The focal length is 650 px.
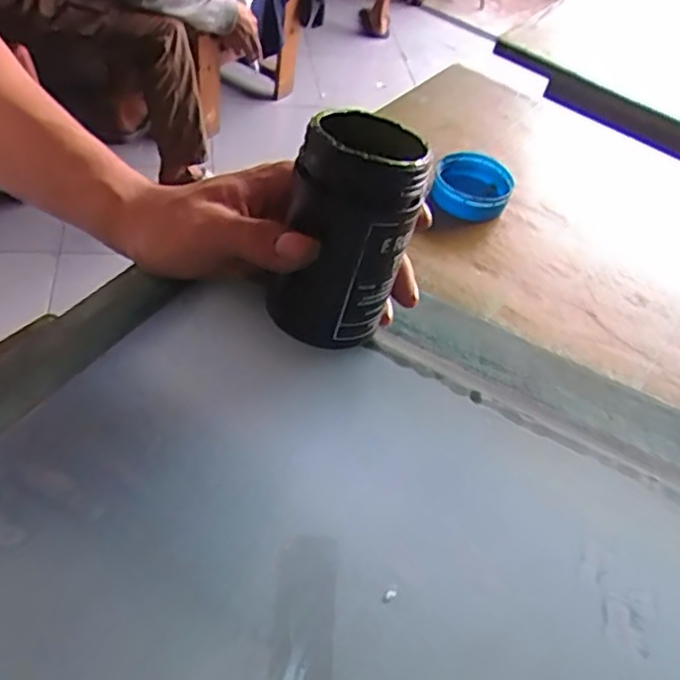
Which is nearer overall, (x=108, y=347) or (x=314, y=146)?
(x=314, y=146)

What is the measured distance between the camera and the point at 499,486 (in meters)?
0.29

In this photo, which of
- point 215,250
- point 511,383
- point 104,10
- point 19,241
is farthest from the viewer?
point 19,241

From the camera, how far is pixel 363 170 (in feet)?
0.86

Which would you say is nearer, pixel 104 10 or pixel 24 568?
pixel 24 568

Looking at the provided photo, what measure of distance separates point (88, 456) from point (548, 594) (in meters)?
0.20

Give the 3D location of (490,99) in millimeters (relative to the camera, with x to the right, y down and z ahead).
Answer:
(143, -229, 623)

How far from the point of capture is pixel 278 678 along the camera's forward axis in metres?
0.23

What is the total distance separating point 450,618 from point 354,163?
18.3 cm

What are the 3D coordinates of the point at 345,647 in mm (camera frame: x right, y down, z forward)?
(2, 114, 243)

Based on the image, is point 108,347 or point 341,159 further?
point 108,347

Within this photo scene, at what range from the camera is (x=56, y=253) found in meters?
1.68

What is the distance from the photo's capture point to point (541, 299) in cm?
44.9

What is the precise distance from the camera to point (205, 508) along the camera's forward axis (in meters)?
0.28

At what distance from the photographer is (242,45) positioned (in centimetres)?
167.6

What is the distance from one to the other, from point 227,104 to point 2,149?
2.14m

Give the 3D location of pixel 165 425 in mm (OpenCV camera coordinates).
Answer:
(-84, 41, 315)

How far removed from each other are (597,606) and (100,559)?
0.20 m

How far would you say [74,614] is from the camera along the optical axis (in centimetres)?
24.6

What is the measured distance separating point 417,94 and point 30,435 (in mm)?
492

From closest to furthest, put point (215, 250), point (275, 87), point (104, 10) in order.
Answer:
point (215, 250) < point (104, 10) < point (275, 87)

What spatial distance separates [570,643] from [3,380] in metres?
0.28

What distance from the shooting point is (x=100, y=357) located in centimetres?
33.9
